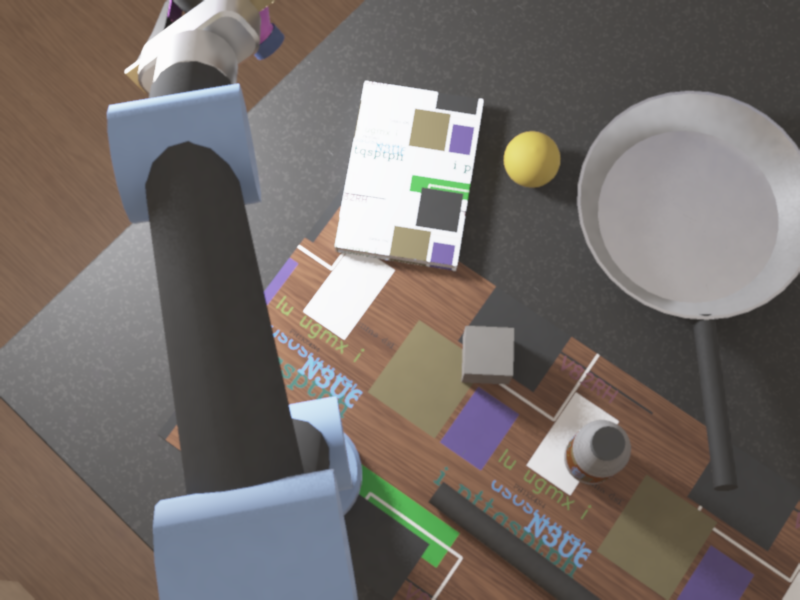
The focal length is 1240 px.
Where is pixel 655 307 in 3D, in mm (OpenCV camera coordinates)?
(249, 7, 1211)

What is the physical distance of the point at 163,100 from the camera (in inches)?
31.19

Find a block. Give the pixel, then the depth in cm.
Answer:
(487, 355), 119.6 cm

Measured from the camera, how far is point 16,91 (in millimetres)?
2197

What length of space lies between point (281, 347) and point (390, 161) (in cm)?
22.1

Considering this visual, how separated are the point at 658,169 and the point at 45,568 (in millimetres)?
1232

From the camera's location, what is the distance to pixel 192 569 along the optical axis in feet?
1.81

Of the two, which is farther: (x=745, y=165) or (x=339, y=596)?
(x=745, y=165)

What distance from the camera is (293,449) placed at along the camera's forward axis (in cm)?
62.2

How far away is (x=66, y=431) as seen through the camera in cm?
122.5

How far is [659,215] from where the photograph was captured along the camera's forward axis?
1.28m

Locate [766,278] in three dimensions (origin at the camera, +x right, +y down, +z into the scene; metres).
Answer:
(0.368, -0.022, 1.247)

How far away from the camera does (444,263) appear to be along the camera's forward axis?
124.7cm

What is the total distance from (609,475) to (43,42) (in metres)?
1.50

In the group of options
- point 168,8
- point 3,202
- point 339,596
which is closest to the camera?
point 339,596

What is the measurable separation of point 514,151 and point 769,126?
263 mm

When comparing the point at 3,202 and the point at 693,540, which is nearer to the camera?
the point at 693,540

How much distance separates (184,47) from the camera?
86.1 cm

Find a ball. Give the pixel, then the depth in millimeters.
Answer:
[532, 159], 1238 millimeters
